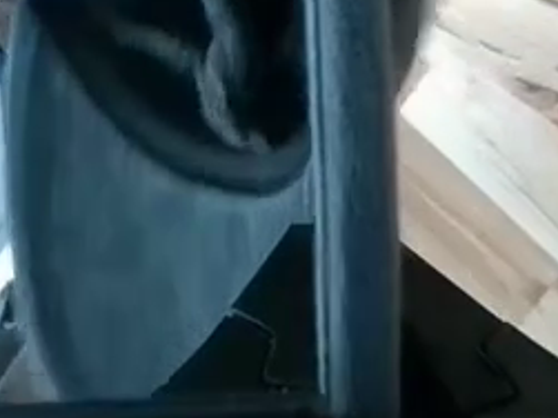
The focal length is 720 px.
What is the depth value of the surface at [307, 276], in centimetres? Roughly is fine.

That's 9 centimetres.

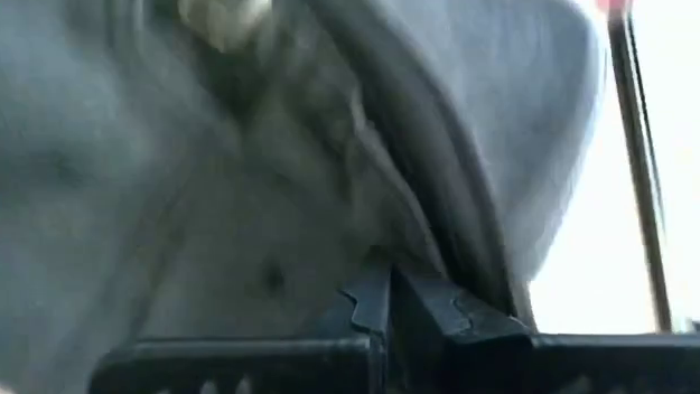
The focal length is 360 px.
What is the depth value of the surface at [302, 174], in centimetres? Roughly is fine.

That's 13 centimetres.

